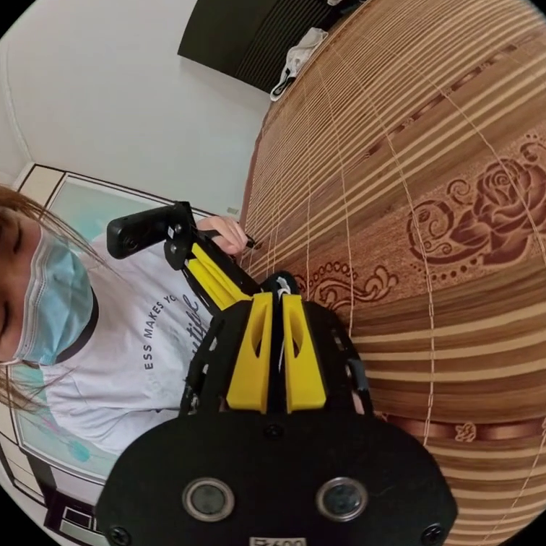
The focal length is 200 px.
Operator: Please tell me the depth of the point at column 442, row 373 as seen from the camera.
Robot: around 3.6 in
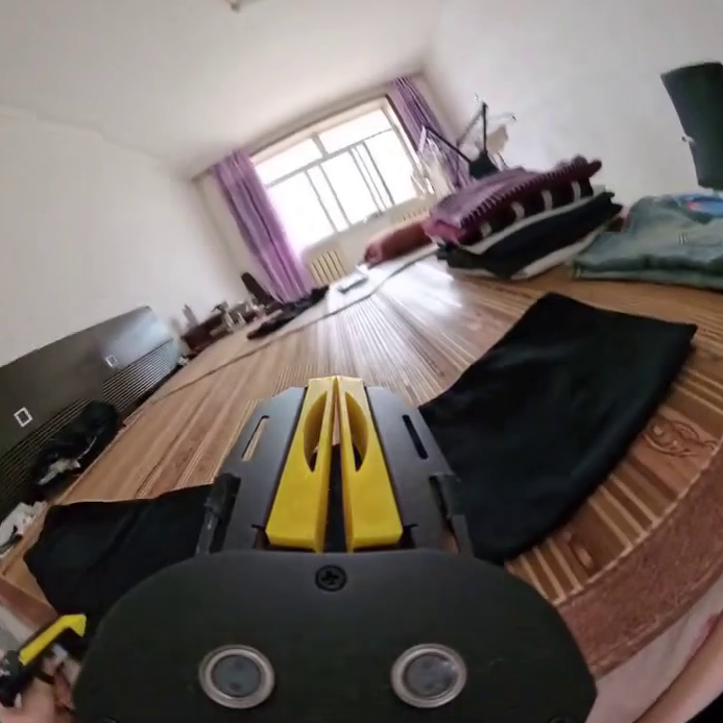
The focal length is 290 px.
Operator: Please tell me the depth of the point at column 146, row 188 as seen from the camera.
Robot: around 118.2 in
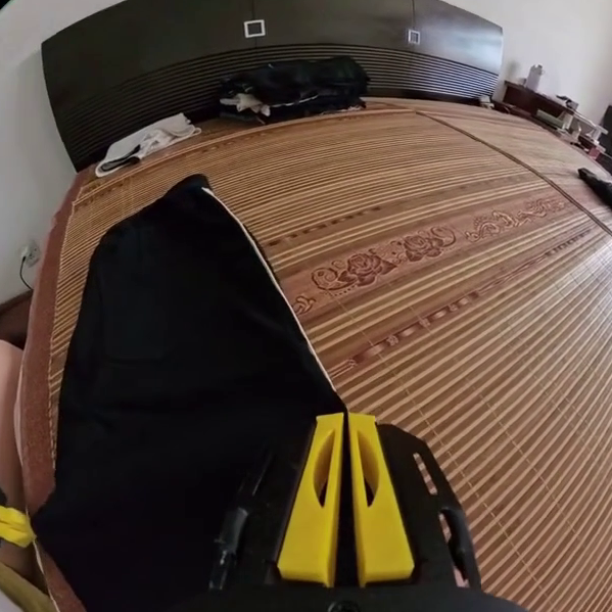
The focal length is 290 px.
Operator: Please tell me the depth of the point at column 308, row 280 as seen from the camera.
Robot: around 17.1 in
